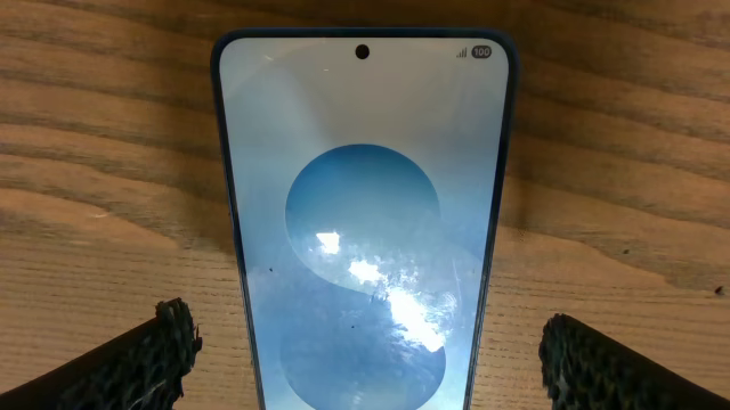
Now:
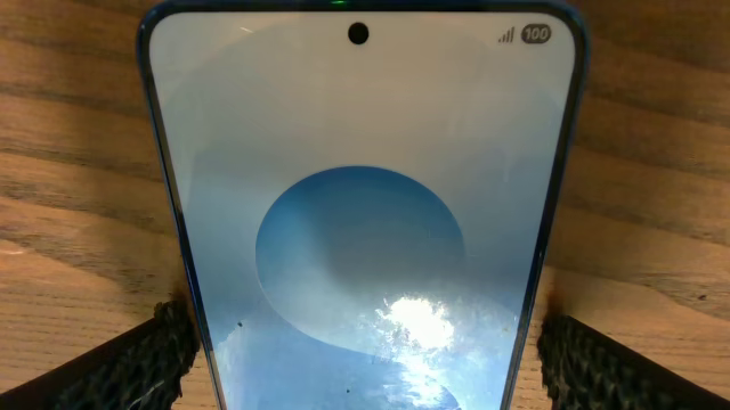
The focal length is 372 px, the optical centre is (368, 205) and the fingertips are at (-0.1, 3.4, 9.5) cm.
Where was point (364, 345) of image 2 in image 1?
[365, 286]
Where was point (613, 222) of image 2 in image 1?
[552, 191]
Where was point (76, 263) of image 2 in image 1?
[145, 224]
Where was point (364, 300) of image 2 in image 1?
[365, 250]
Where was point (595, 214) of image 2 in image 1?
[539, 184]
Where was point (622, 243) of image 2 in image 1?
[560, 207]
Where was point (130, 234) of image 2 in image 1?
[189, 201]
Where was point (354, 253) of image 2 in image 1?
[358, 212]
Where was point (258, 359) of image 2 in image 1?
[282, 299]
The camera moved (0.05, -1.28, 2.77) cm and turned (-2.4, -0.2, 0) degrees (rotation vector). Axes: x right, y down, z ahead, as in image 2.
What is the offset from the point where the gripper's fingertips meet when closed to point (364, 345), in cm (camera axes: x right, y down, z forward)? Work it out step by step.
In image 1: (365, 286)
Lens distortion: small
With the camera's turn undone = (365, 286) rotated by (2.4, 0.2, 0) degrees = (366, 270)
Parallax in y = 270 - 345 = -75 px
Pixels from centre = 270 - 205 = 65 px
Depth = (focal length * move down - pixels from centre * move ahead) / parallax = (372 * (-1.28) - 65 * 2.77) / (-75) = (-476.16 - 180.05) / (-75) = -656.21 / (-75) = 8.7 cm
Right of the camera = (x - centre x) * depth / focal length = (364 - 368) * 8.7 / 372 = -0.1 cm
Down from the camera = (y - centre y) * depth / focal length = (345 - 205) * 8.7 / 372 = 3.3 cm
From the fingertips = (right, down, depth) - fingertips = (-0.1, 3.3, 8.7) - (-0.1, 3.4, 9.5) = (0.0, -0.1, -0.8) cm
If I closed now, would that point be between the fingertips? yes
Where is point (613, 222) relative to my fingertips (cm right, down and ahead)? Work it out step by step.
In image 1: (552, 191)
Lens distortion: small
With the camera's turn undone = (552, 191) rotated by (2.4, 0.2, 0) degrees = (554, 175)
Parallax in x = 554 - 613 = -59 px
Pixels from centre = 554 - 368 = 186 px
Depth = (focal length * move right - pixels from centre * move ahead) / parallax = (372 * 0.05 - 186 * 2.77) / (-59) = (18.6 - 515.22) / (-59) = -496.62 / (-59) = 8.4 cm
Right of the camera = (x - centre x) * depth / focal length = (613 - 368) * 8.4 / 372 = 5.5 cm
Down from the camera = (y - centre y) * depth / focal length = (222 - 205) * 8.4 / 372 = 0.4 cm
From the fingertips = (right, down, depth) - fingertips = (5.5, 0.4, 8.4) - (-0.1, 3.4, 9.5) = (5.6, -3.0, -1.1) cm
If I closed now, would that point be between the fingertips? no
